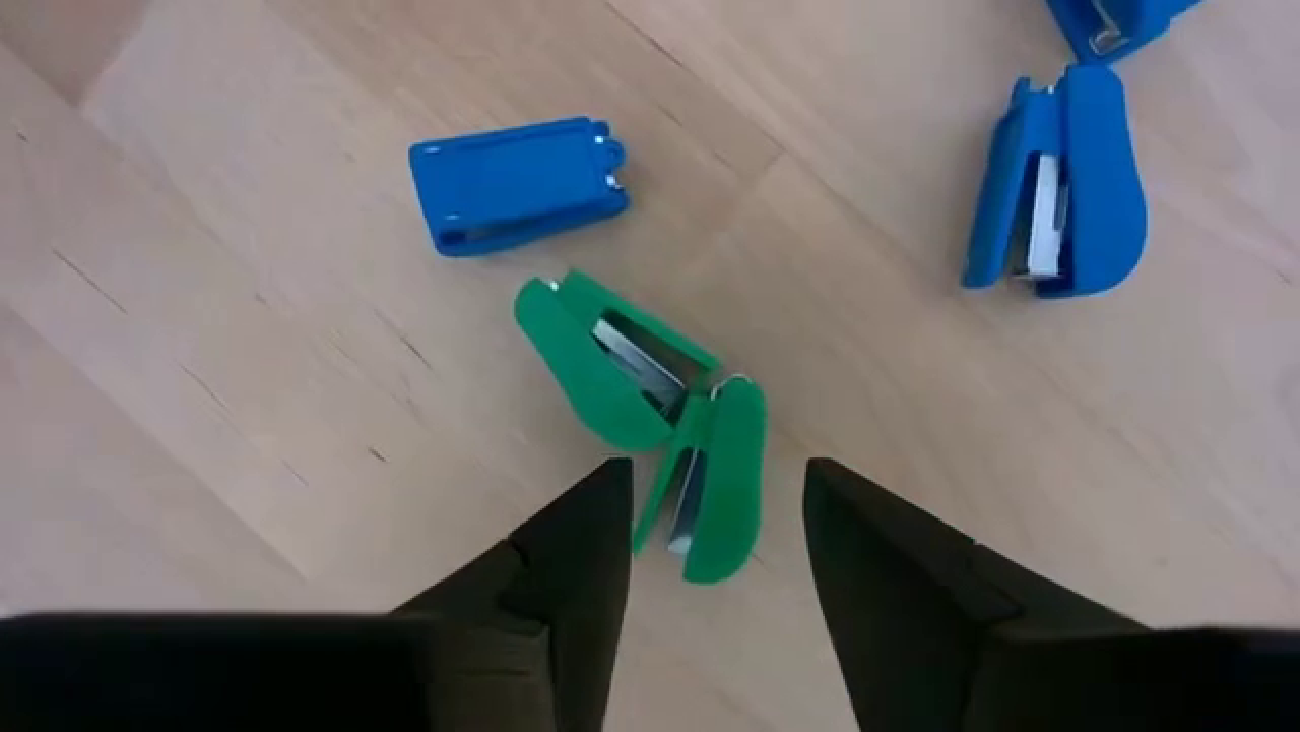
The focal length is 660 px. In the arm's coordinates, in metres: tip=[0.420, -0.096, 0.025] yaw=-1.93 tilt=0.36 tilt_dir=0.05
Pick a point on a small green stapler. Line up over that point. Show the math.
Small green stapler: pixel (653, 395)
Going straight down, the gripper lands at: (721, 474)
Error right in the picture: about -0.013 m
Error up in the picture: about 0.014 m
Picture right, in the arm's axes = (cos(yaw), sin(yaw)) = (cos(-1.93), sin(-1.93)) = (-0.352, -0.936)
Picture up, in the arm's axes = (-sin(yaw), cos(yaw)) = (0.936, -0.352)
Move = error right * picture right + error up * picture up = -0.013 * (-0.352, -0.936) + 0.014 * (0.936, -0.352) = (0.018, 0.007) m
Goal = tip + move = (0.420, -0.096) + (0.018, 0.007) = (0.438, -0.089) m
Distance to move = sqrt(0.018^2 + 0.007^2) = 0.019 m
Lined up before the move (within 0.02 m)? 0.019 < 0.02, so yes
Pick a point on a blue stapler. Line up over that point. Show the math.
Blue stapler: pixel (516, 184)
Going straight down, the gripper lands at: (721, 474)
Error right in the picture: about -0.036 m
Error up in the picture: about 0.053 m
Picture right, in the arm's axes = (cos(yaw), sin(yaw)) = (cos(-1.93), sin(-1.93)) = (-0.352, -0.936)
Picture up, in the arm's axes = (-sin(yaw), cos(yaw)) = (0.936, -0.352)
Move = error right * picture right + error up * picture up = -0.036 * (-0.352, -0.936) + 0.053 * (0.936, -0.352) = (0.062, 0.015) m
Goal = tip + move = (0.420, -0.096) + (0.062, 0.015) = (0.482, -0.081) m
Distance to move = sqrt(0.062^2 + 0.015^2) = 0.064 m
Lined up before the move (within 0.02 m)? 0.064 >= 0.02, so no
